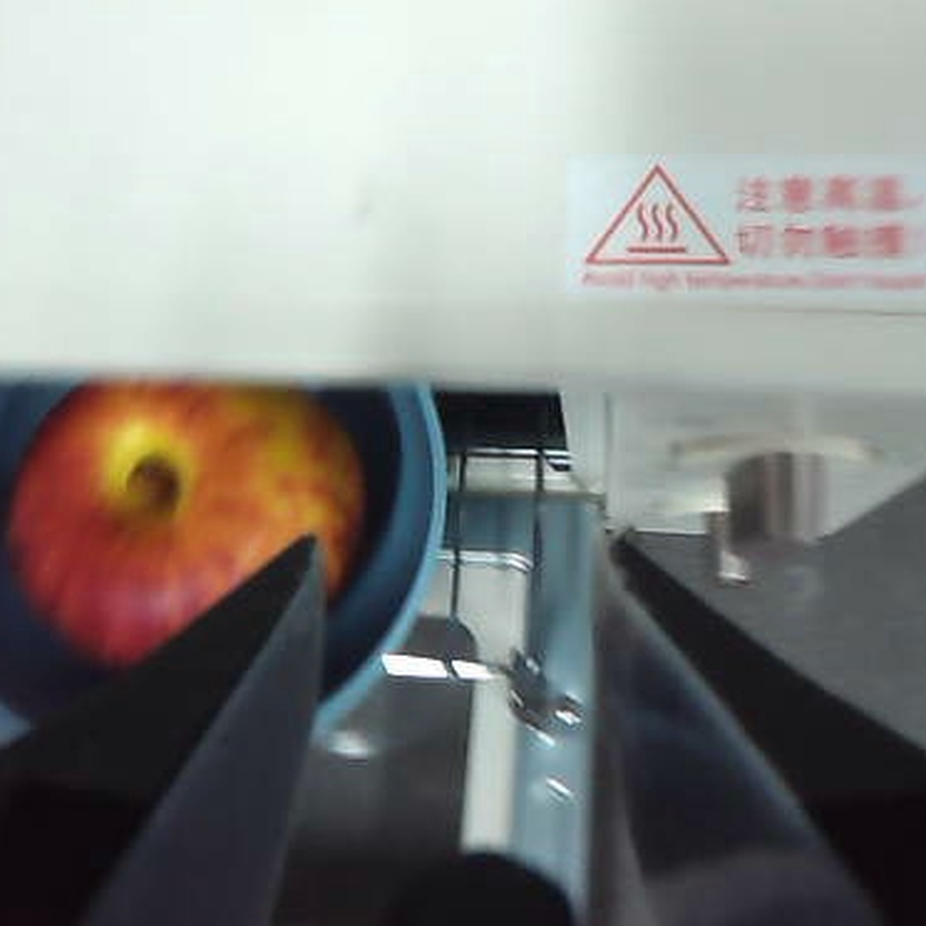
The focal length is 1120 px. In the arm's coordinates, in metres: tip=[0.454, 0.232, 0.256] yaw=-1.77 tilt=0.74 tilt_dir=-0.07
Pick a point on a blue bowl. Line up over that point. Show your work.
Blue bowl: at (8, 669)
Where the gripper would land: (539, 682)
Gap right in the image ≈ -0.104 m
Gap up in the image ≈ -0.004 m
Image right, in the arm's axes = (cos(yaw), sin(yaw)) = (cos(-1.77), sin(-1.77)) = (-0.198, -0.980)
Image up, in the arm's axes = (-sin(yaw), cos(yaw)) = (0.980, -0.198)
Move = gap right × image right + gap up × image up = -0.104 × (-0.198, -0.980) + (-0.004) × (0.980, -0.198) = (0.017, 0.103) m
Goal = tip + move = (0.454, 0.232) + (0.017, 0.103) = (0.471, 0.335) m
Length of the move = √(0.017² + 0.103²) = 0.104 m
Already lined up (within 0.02 m)? 0.104 ≥ 0.02, so no
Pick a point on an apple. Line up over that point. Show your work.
Apple: at (162, 490)
Where the gripper would land: (539, 682)
Gap right in the image ≈ -0.071 m
Gap up in the image ≈ 0.029 m
Image right, in the arm's axes = (cos(yaw), sin(yaw)) = (cos(-1.77), sin(-1.77)) = (-0.198, -0.980)
Image up, in the arm's axes = (-sin(yaw), cos(yaw)) = (0.980, -0.198)
Move = gap right × image right + gap up × image up = -0.071 × (-0.198, -0.980) + 0.029 × (0.980, -0.198) = (0.042, 0.064) m
Goal = tip + move = (0.454, 0.232) + (0.042, 0.064) = (0.496, 0.296) m
Length of the move = √(0.042² + 0.064²) = 0.077 m
Already lined up (within 0.02 m)? 0.077 ≥ 0.02, so no
